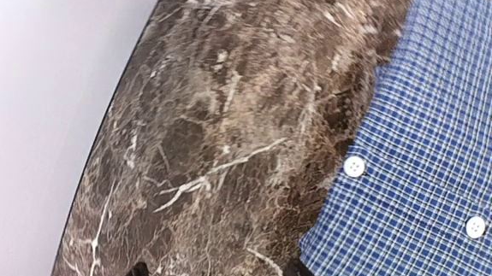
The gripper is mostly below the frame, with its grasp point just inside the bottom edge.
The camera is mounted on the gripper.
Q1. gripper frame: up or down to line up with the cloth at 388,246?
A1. Down.

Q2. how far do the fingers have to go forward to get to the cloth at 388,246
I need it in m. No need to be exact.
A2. 0.03 m.

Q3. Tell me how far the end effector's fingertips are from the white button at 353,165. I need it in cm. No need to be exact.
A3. 11 cm.

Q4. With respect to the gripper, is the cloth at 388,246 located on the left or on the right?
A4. Right.

